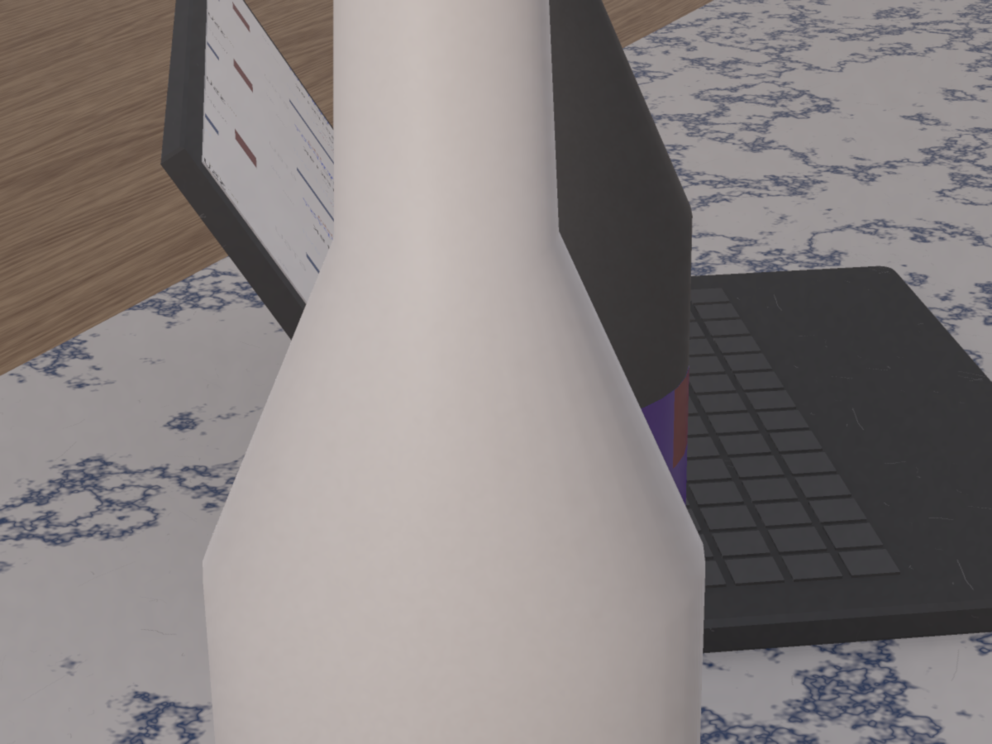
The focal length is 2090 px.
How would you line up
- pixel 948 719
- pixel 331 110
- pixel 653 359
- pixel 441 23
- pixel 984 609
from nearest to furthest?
pixel 441 23 → pixel 653 359 → pixel 948 719 → pixel 984 609 → pixel 331 110

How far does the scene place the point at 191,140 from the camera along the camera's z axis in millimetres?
582

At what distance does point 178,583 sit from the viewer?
2.290ft

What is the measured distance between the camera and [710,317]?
88.0 centimetres

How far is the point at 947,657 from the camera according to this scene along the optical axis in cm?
64.7

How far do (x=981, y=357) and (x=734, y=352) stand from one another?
10.9 cm

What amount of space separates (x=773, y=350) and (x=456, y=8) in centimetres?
59.1

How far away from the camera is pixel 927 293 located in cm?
93.9

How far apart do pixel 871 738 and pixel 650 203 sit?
0.23 m

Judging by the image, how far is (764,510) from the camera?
2.340 ft

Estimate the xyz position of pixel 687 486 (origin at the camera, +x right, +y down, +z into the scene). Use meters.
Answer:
(0.067, 0.040, 0.733)

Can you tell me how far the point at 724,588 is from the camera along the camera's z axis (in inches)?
26.19

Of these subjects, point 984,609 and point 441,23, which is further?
point 984,609

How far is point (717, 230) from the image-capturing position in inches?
40.29

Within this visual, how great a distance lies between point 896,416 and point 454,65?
0.54 metres

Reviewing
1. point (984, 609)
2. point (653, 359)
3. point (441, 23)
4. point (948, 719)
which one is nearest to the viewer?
point (441, 23)

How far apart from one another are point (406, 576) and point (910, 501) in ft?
1.52

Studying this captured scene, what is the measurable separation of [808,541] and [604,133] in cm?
28.6

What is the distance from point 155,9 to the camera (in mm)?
4328

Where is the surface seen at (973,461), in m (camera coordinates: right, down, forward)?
(0.171, 0.032, 0.749)

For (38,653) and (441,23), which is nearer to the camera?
(441,23)

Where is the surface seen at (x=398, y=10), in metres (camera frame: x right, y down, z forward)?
(-0.013, -0.047, 0.271)

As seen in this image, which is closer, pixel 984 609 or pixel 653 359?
pixel 653 359
